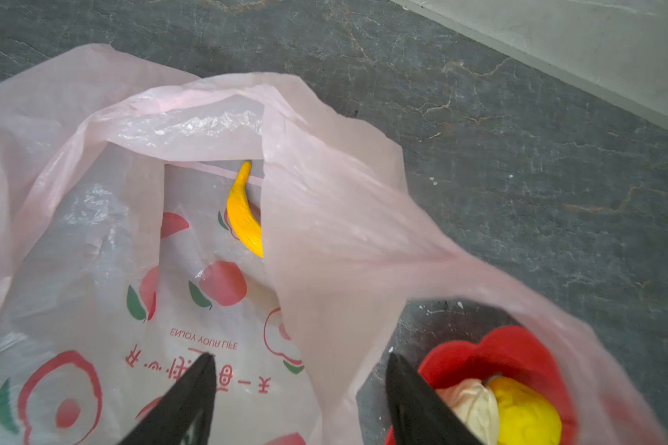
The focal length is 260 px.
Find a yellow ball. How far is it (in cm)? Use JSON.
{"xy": [530, 418], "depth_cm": 25.5}
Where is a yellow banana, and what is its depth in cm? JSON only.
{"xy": [247, 228], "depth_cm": 29.9}
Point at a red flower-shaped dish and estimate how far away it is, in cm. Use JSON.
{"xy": [509, 353], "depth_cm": 29.3}
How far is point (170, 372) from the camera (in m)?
0.230
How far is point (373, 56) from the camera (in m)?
0.367
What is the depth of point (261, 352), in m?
0.261
